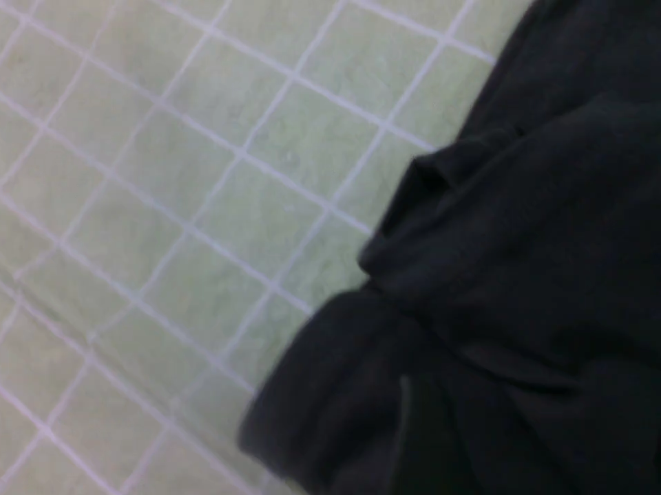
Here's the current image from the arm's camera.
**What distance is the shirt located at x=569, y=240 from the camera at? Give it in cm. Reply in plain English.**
Measured from the camera, the shirt located at x=569, y=240 is 18.7 centimeters away.

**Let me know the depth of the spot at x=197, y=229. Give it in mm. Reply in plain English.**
In this image, the depth of the spot at x=197, y=229 is roughly 263 millimeters.

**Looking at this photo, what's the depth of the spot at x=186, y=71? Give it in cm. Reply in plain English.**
Looking through the camera, the spot at x=186, y=71 is about 27.8 centimeters away.

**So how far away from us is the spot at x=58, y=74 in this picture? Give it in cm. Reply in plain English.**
In this image, the depth of the spot at x=58, y=74 is roughly 29.9 centimeters.

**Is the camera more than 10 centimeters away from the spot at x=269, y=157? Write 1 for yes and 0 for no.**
1

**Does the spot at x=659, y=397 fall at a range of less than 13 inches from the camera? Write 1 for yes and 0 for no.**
1

